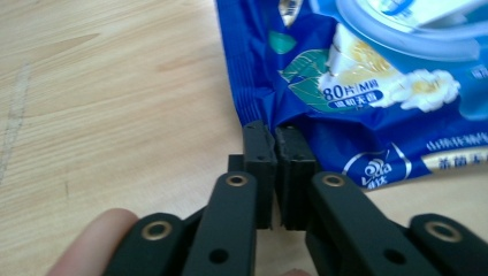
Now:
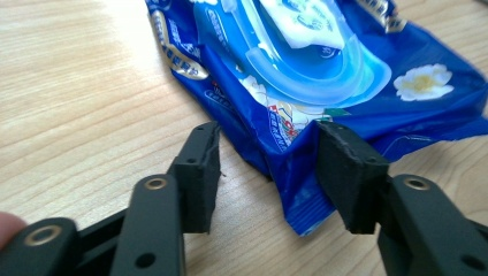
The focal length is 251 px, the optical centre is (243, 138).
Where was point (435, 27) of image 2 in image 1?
out of view
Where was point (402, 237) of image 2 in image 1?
on the gripper
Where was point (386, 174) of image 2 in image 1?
on the gripper
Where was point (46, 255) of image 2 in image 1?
on the gripper
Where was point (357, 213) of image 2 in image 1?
on the gripper
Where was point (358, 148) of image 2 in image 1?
on the gripper
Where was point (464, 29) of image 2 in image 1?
out of view
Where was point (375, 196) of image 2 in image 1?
on the gripper
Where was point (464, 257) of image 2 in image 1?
on the gripper
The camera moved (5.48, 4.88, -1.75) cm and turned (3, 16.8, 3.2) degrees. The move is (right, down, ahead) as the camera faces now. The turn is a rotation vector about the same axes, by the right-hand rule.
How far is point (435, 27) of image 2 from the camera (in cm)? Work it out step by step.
Same point in image 1: out of view, so can't triangulate
Estimated depth ≈ 19.7 cm
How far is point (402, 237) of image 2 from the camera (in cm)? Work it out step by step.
Same point in image 1: it moves with the camera, so can't triangulate
Estimated depth ≈ 6.0 cm
